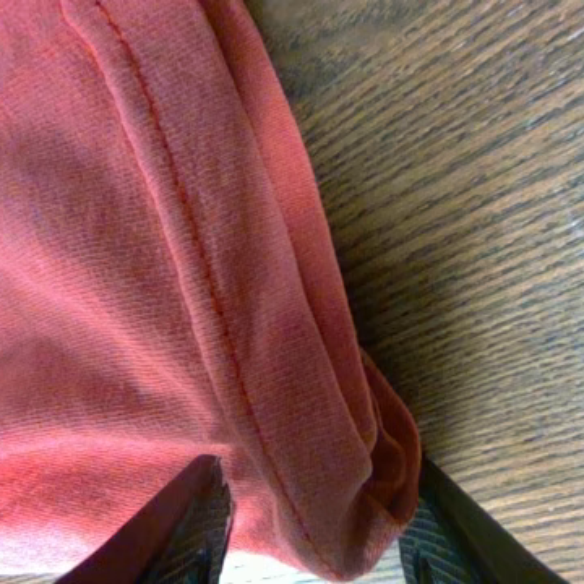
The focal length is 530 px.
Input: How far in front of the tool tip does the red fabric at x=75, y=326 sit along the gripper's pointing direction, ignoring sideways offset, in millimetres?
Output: I'd say 15 millimetres.
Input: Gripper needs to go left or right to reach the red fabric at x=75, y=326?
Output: Left, that's it.
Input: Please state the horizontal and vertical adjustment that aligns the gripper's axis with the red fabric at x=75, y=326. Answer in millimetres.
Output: It's 44 millimetres to the left and 24 millimetres up in the gripper's frame.
